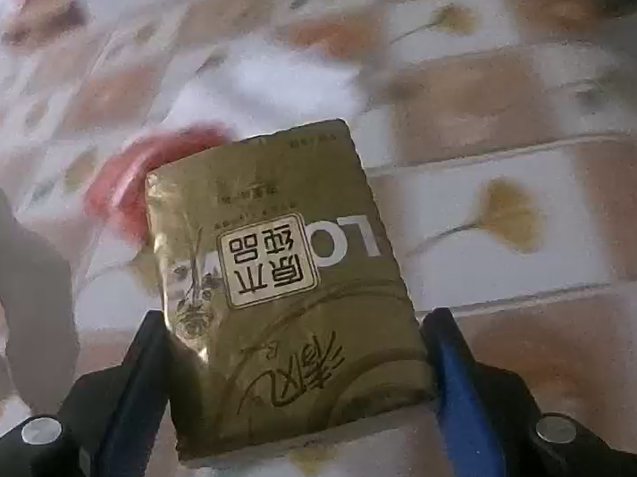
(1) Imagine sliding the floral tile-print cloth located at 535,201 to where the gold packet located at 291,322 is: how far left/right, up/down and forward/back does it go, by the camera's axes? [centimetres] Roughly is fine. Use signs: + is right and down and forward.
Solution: -11, 2, -12
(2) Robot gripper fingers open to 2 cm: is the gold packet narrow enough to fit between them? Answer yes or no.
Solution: no
